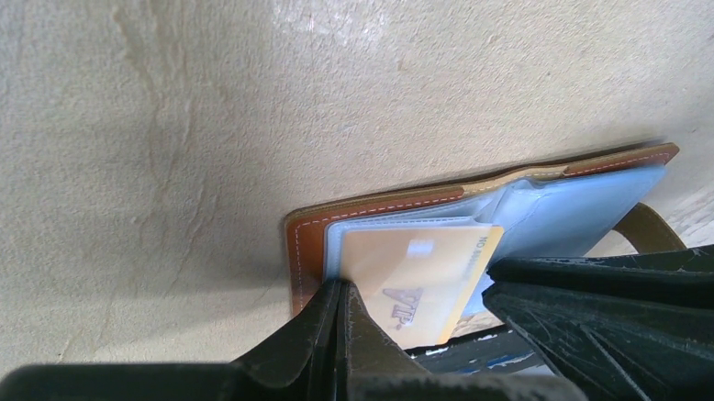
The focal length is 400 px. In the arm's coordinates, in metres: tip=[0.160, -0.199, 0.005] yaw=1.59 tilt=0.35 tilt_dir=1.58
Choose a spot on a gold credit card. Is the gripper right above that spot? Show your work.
Gold credit card: pixel (415, 268)
Going straight down, the gripper lands at: (335, 277)
Offset right in the picture: about 0.029 m
Offset up in the picture: about 0.003 m
Picture right, in the arm's axes = (cos(yaw), sin(yaw)) = (cos(1.59), sin(1.59)) = (-0.019, 1.000)
Picture up, in the arm's axes = (-sin(yaw), cos(yaw)) = (-1.000, -0.019)
Move = offset right * picture right + offset up * picture up = 0.029 * (-0.019, 1.000) + 0.003 * (-1.000, -0.019) = (-0.004, 0.029) m
New position = tip + move = (0.160, -0.199) + (-0.004, 0.029) = (0.156, -0.170) m
Distance to move = sqrt((-0.004)^2 + 0.029^2) = 0.029 m
Lined up (within 0.02 m)? 0.029 >= 0.02, so no
